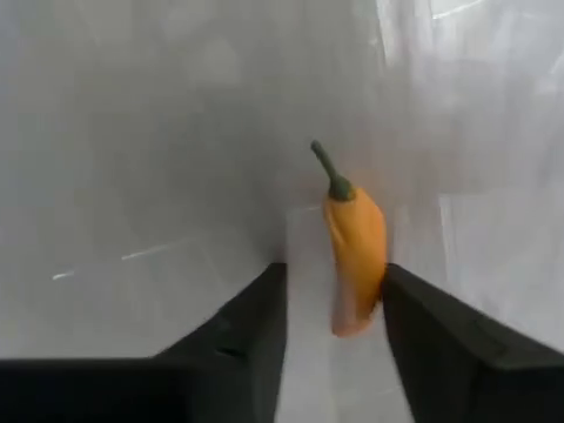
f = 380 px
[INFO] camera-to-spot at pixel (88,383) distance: 36 millimeters
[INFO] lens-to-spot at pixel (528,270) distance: 112 millimeters
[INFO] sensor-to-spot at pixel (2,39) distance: 80 millimeters
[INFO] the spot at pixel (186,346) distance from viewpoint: 62 millimeters
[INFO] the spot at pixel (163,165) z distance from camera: 94 millimeters
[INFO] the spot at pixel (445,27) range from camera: 79 millimeters
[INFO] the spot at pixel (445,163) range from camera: 94 millimeters
